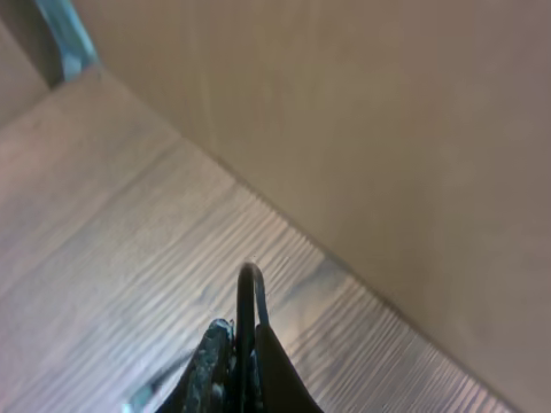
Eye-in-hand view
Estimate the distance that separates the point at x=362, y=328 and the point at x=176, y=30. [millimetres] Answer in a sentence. I'd say 297 millimeters.
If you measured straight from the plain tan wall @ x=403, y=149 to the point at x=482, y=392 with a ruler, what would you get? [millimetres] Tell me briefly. ~271 millimeters
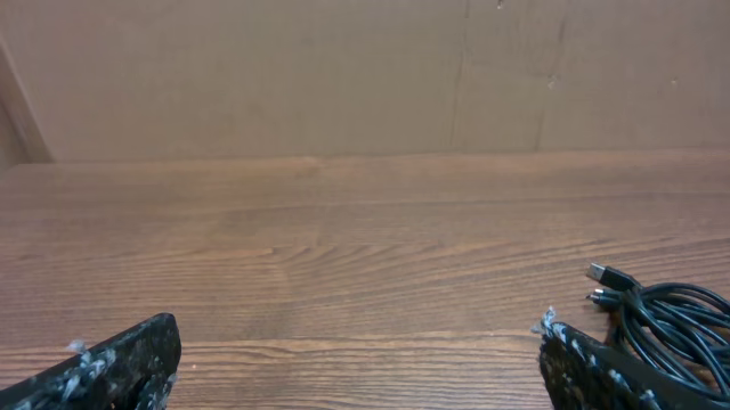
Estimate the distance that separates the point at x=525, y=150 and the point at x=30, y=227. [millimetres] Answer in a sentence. I'd say 710 millimeters.
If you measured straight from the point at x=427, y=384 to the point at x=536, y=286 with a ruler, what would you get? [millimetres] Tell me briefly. ~150 millimeters
